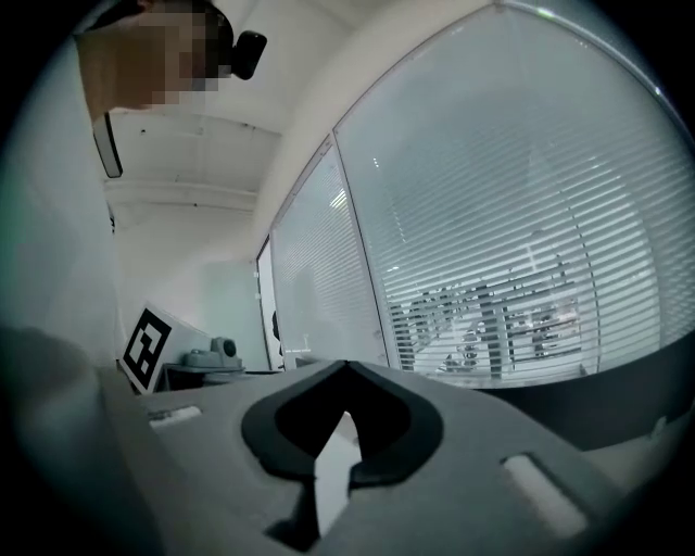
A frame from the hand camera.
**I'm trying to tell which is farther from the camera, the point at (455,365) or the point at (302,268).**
point at (302,268)

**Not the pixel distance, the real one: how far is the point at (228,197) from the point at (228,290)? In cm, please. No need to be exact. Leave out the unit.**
142

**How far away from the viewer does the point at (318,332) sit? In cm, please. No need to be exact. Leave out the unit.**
89

